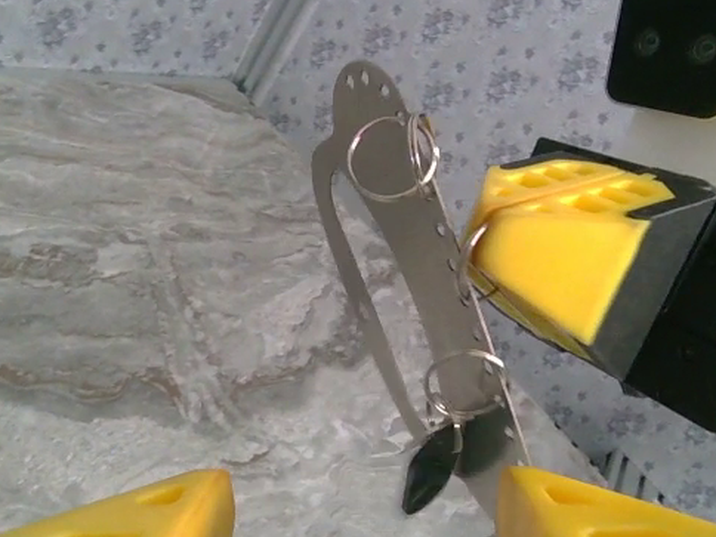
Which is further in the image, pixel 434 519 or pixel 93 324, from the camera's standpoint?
pixel 434 519

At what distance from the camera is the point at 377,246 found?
2.425ft

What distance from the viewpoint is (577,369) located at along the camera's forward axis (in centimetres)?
73.7

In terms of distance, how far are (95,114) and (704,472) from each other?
801 millimetres

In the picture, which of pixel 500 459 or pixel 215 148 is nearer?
pixel 500 459

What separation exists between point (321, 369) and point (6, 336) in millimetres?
252

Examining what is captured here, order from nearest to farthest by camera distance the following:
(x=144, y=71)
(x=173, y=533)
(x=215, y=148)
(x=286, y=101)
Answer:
1. (x=173, y=533)
2. (x=215, y=148)
3. (x=144, y=71)
4. (x=286, y=101)

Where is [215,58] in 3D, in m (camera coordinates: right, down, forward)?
(-0.200, -0.293, 0.815)

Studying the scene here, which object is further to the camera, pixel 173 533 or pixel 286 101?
pixel 286 101

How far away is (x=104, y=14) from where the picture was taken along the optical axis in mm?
631

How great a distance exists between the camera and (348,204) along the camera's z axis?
77.1cm

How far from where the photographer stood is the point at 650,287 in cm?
15.9

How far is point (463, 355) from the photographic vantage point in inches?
6.26

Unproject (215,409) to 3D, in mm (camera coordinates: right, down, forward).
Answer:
(-106, 105, 429)

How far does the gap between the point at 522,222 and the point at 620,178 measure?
4.7 centimetres

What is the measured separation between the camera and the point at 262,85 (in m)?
0.883

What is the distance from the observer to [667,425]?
697 mm

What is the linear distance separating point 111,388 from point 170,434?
2.02 inches

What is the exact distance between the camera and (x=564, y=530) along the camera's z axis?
0.068m

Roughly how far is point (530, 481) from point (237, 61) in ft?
2.843

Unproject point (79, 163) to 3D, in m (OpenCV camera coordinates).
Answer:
(-0.255, -0.096, 0.528)

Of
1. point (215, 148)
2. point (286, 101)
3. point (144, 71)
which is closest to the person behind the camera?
point (215, 148)

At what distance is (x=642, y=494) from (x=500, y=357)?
0.771 ft
